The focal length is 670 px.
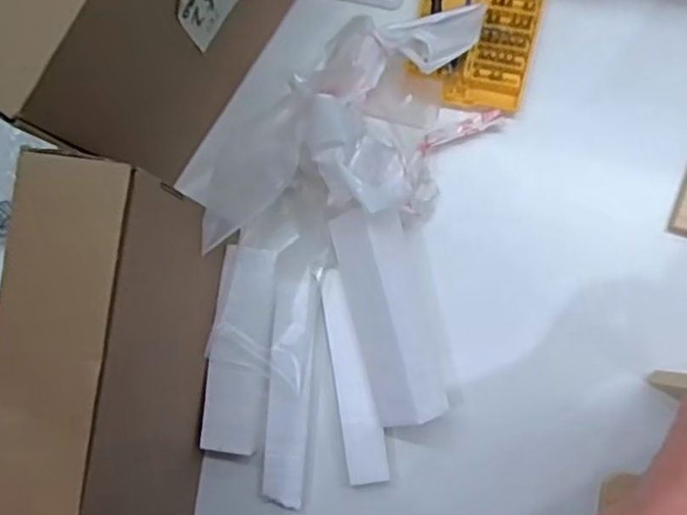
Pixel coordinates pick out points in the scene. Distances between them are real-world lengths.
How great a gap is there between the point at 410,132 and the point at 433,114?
0.03 meters

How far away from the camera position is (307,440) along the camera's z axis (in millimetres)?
656

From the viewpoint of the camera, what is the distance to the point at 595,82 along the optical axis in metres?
0.67

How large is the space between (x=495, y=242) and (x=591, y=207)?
0.09 meters

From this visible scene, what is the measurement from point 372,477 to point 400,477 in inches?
1.30

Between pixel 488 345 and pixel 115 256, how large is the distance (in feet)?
1.30

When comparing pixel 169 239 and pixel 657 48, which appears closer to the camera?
pixel 169 239

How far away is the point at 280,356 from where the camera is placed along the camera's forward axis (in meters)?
0.66

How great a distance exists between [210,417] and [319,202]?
236 millimetres

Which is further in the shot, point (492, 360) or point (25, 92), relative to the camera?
point (492, 360)

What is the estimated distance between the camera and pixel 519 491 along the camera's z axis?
657mm

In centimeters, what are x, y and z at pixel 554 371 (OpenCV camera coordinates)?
(20.6, 11.4, 66.4)

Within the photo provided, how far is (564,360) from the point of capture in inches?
26.08

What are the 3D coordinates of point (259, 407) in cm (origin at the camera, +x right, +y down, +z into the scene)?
(-8.3, 15.0, 65.1)

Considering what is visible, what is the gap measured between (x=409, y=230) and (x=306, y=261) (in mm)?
103

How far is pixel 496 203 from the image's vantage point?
26.53 inches

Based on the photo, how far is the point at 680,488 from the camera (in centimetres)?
39.2

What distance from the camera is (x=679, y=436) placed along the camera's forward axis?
429 mm

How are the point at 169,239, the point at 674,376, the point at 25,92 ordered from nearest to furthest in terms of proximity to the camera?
the point at 25,92, the point at 169,239, the point at 674,376

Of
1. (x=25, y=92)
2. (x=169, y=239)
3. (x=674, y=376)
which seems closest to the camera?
(x=25, y=92)

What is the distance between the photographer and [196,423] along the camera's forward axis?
2.076 ft

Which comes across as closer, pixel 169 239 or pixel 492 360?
pixel 169 239

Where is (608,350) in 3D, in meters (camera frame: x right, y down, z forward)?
(0.253, 0.092, 0.655)
